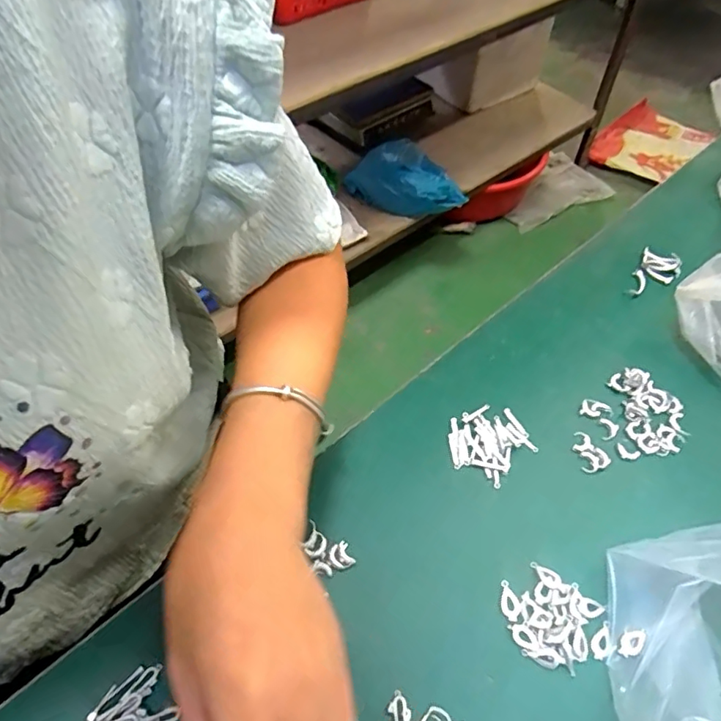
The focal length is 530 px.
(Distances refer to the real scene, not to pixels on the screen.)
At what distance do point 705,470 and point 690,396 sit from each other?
52 millimetres

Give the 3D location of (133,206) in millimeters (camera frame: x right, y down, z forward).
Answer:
(-91, -62, 214)

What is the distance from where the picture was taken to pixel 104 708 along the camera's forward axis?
0.26 metres

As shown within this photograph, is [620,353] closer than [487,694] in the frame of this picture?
No

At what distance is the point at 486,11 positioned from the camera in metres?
1.15

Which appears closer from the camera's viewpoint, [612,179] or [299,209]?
[299,209]

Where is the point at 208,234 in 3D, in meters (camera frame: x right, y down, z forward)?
(-0.073, -0.061, 0.256)

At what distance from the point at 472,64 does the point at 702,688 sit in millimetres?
1585

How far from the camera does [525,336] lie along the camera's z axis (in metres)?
0.42

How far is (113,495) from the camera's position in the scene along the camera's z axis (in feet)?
0.82

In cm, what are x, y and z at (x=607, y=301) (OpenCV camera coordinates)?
(20.1, -4.8, 43.6)

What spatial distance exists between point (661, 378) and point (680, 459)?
6.1 cm

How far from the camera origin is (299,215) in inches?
12.31

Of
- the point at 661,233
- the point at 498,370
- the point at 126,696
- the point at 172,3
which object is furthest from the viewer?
the point at 661,233

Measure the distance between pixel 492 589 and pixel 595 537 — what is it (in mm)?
72

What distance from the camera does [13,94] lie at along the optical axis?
16.8 cm

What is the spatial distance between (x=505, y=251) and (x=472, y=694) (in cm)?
135.9

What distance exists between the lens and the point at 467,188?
4.392 ft

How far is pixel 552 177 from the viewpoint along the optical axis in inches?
64.44

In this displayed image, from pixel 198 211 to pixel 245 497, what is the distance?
0.13m

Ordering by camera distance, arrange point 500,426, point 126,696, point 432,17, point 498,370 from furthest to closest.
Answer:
point 432,17
point 498,370
point 500,426
point 126,696

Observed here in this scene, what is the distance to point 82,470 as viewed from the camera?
215 millimetres

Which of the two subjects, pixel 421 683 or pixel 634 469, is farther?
pixel 634 469
